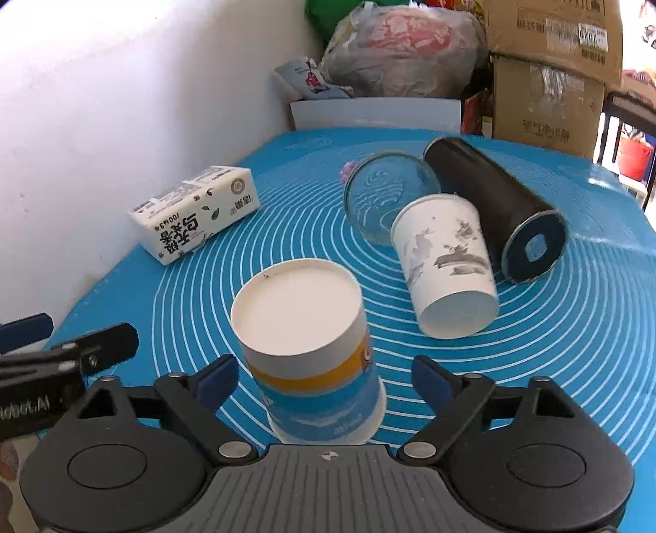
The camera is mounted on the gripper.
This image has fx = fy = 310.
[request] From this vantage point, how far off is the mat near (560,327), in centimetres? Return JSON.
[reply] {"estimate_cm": 17.7}
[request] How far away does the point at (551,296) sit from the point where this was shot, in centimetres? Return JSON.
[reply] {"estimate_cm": 20.1}
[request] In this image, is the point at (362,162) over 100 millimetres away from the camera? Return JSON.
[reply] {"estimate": true}
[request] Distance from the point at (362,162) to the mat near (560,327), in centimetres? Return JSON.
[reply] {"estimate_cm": 19.8}
